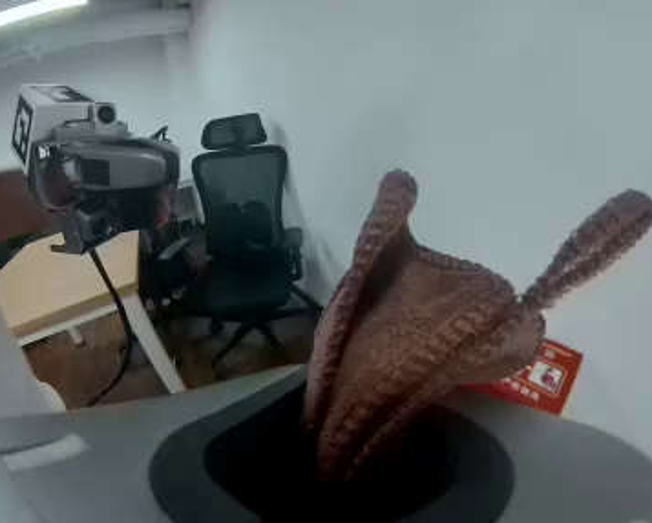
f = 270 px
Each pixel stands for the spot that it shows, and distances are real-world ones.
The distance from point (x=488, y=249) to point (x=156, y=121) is 326 centimeters.
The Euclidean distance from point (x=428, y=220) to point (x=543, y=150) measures 34 centimeters.
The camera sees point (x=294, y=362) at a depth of 122 centimeters.
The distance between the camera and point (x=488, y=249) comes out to 59 centimeters.
